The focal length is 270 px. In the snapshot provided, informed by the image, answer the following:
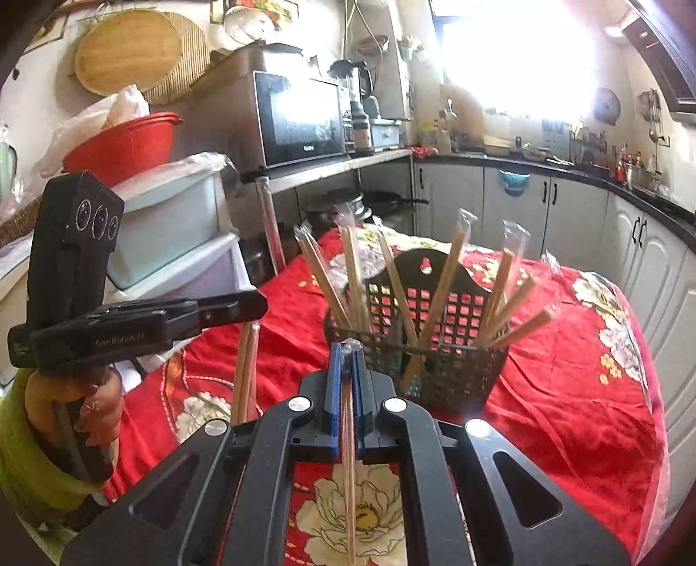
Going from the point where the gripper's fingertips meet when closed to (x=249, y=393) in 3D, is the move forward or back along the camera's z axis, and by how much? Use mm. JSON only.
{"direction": "forward", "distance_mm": 28}

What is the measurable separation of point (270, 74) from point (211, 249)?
456 millimetres

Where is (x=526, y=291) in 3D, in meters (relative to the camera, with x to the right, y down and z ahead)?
(0.127, 0.004, 0.158)

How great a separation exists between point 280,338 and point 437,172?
1401 mm

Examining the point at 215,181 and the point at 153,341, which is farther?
the point at 215,181

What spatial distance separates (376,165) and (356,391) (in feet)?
5.478

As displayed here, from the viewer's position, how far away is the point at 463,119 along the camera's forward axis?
5.071 feet

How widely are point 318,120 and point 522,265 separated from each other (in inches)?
26.79

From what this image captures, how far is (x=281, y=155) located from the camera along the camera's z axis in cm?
59.8

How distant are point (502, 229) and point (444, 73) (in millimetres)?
1328

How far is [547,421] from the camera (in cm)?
19.7

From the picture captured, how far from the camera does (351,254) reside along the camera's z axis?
0.299 metres

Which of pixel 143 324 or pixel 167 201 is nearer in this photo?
pixel 143 324

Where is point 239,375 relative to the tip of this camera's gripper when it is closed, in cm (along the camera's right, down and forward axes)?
(-6.9, 2.1, 2.7)

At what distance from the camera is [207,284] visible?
50.9cm

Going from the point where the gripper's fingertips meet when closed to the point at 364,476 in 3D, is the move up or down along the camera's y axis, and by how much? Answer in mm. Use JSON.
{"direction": "down", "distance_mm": 147}

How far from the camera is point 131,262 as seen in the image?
0.362 meters

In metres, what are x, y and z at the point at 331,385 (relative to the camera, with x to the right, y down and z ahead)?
(-0.005, 0.035, 0.089)

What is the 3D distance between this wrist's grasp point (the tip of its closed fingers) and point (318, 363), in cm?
23.1

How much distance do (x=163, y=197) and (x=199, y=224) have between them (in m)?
0.122

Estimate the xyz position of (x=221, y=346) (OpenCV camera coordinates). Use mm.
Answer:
(-205, 100, 400)

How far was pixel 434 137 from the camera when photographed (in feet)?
5.429

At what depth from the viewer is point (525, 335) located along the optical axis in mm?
162

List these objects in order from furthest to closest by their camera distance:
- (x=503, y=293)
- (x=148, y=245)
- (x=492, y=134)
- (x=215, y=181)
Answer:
(x=492, y=134) > (x=215, y=181) > (x=148, y=245) > (x=503, y=293)

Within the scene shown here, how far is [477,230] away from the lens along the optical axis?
1.457 m

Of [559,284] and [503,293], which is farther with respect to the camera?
[559,284]

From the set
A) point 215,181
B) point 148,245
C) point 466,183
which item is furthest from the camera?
point 466,183
